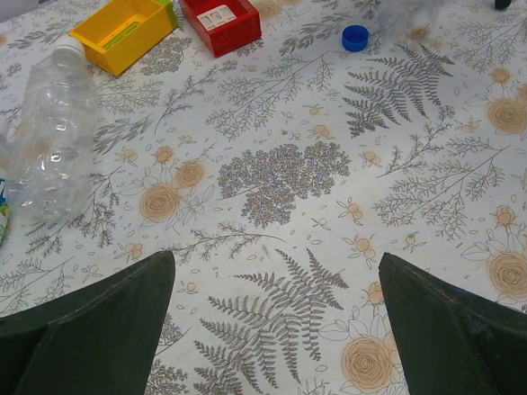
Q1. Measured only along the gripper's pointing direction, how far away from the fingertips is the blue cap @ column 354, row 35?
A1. 13.6 in.

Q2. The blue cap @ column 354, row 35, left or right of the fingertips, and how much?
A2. 3.4 in to the right.

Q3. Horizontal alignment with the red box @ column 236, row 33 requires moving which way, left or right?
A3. Left.

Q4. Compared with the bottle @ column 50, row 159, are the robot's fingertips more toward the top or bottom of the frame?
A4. Bottom.

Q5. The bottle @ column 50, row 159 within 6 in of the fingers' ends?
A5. No.

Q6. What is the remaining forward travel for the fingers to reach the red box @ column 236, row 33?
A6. 13.4 in.

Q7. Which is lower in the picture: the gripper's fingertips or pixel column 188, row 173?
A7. The gripper's fingertips.

